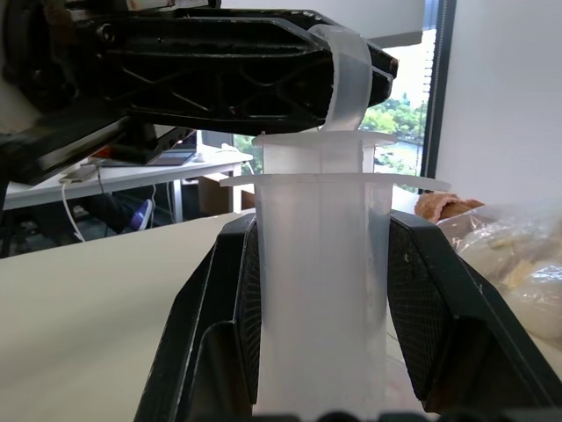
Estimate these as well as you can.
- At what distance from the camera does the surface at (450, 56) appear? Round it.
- 32 inches.
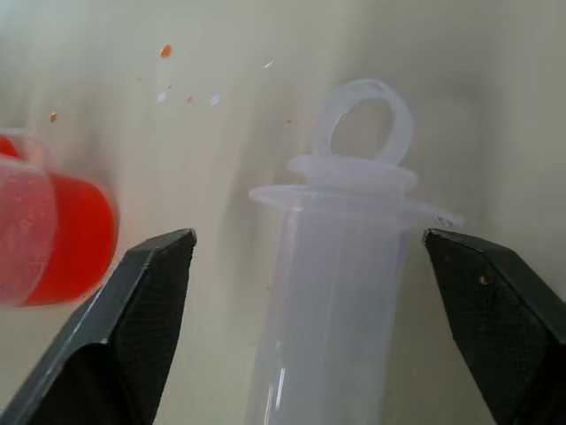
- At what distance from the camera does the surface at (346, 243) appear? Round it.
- 4 inches.
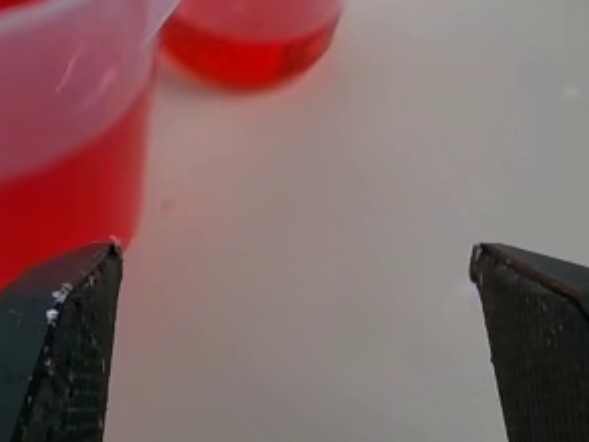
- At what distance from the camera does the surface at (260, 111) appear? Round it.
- 10 inches.
